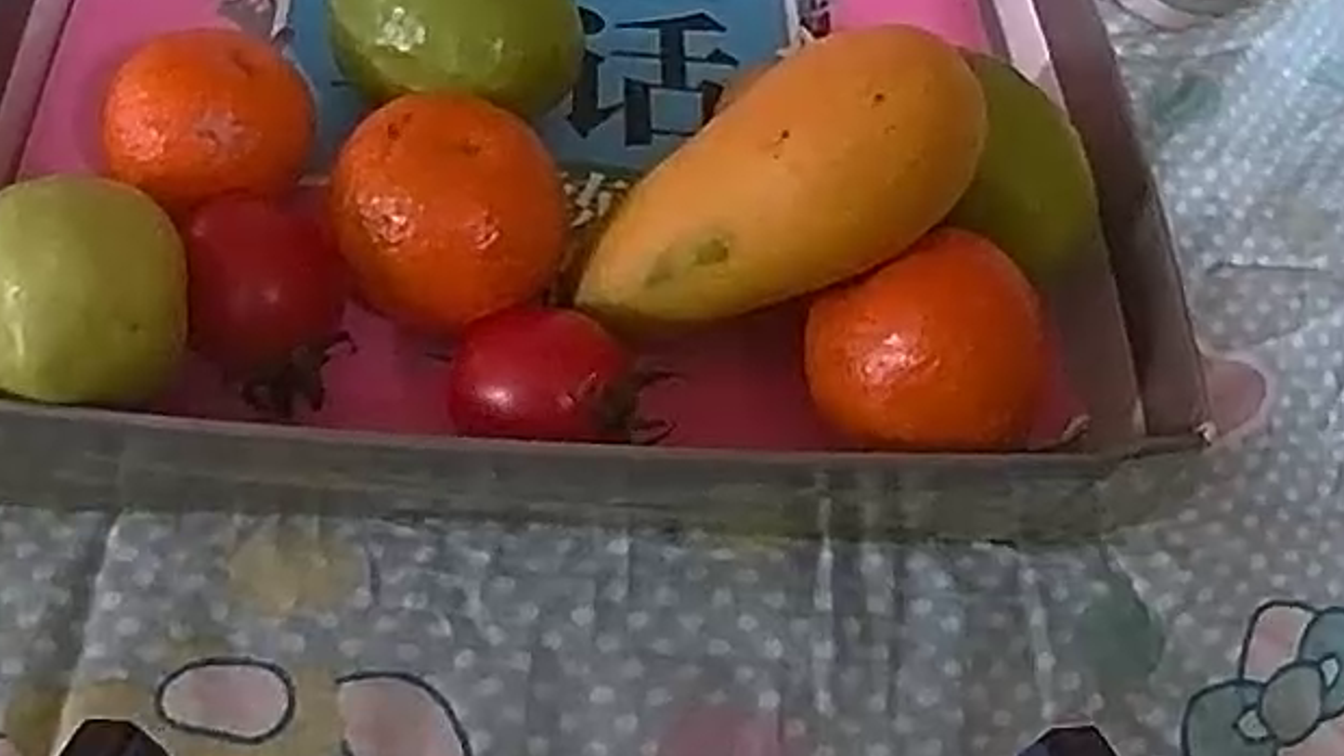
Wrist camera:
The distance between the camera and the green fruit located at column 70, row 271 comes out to eight inches.
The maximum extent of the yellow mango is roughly three inches.
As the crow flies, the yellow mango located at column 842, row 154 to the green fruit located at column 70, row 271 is five inches.
